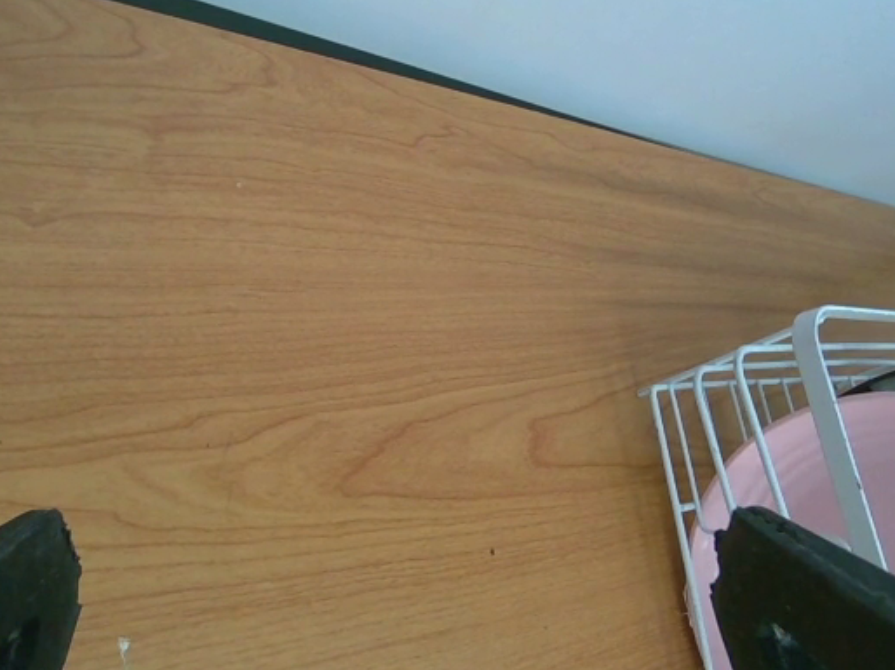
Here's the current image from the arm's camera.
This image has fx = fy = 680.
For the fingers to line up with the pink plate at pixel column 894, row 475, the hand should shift 22.1 cm right.
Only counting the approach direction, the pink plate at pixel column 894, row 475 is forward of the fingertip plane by 16.7 cm.
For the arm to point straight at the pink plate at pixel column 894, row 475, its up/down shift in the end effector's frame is 12.1 cm down.
